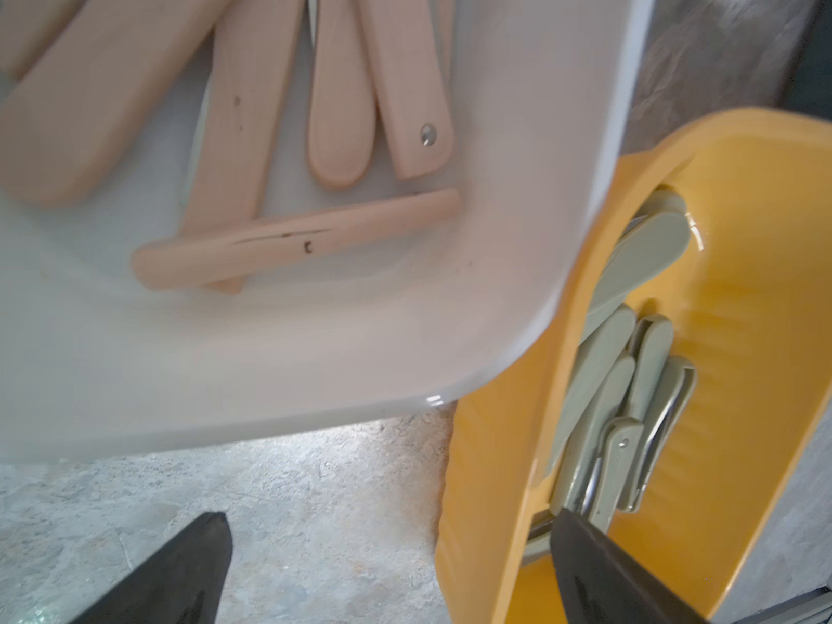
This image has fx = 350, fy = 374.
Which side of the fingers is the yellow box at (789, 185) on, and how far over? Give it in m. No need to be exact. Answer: right 0.16 metres
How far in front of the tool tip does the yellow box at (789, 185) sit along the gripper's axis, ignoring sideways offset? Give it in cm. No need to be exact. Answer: 9 centimetres
